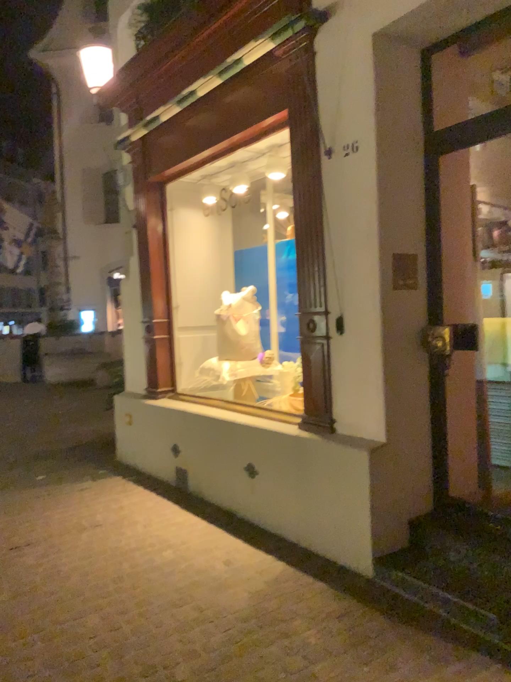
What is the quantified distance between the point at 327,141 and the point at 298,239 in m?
0.61

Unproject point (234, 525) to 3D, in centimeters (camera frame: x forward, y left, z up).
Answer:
(393, 14, -132)

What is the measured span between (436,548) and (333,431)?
34.1 inches

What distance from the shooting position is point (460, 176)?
11.4 ft

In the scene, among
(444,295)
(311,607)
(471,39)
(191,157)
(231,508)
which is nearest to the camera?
(311,607)

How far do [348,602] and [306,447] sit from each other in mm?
954

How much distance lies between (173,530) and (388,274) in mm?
2235

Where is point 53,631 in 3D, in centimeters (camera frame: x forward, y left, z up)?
(274, 97, -143)

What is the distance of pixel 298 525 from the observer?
359 centimetres

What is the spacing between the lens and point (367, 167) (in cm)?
310

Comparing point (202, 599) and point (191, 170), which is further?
point (191, 170)

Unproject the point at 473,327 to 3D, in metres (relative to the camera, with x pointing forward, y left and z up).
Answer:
(3.45, -1.33, 0.04)

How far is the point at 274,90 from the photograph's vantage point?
3.79 m

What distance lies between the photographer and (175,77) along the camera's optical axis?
462 cm

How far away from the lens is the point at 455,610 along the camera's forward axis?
2.60 metres

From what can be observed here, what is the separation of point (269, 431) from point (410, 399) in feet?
3.33

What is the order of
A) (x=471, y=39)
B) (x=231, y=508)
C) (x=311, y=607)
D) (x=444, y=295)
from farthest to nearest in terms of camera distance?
(x=231, y=508) > (x=444, y=295) > (x=471, y=39) > (x=311, y=607)

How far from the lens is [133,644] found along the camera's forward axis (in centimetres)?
259

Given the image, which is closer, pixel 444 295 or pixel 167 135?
pixel 444 295

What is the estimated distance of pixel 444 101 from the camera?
3494 mm

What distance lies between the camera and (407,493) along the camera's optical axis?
3225mm

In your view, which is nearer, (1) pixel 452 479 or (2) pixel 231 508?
(1) pixel 452 479

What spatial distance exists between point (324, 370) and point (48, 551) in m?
2.12
